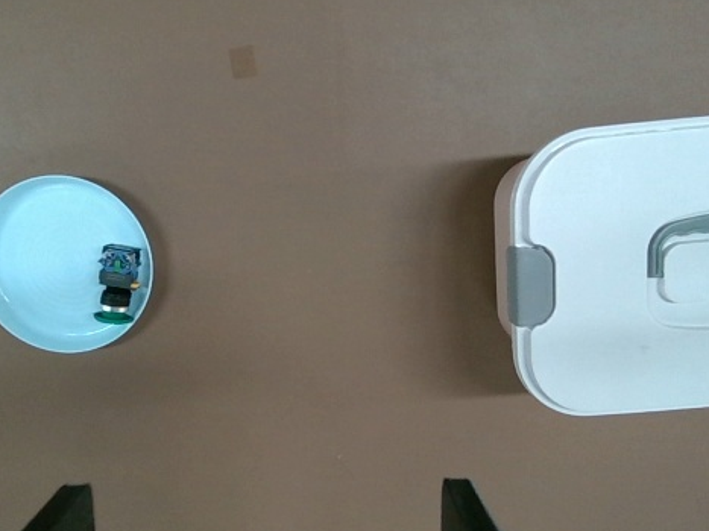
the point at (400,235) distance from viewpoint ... 62.2 cm
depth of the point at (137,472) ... 64.7 cm
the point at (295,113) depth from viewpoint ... 59.1 cm
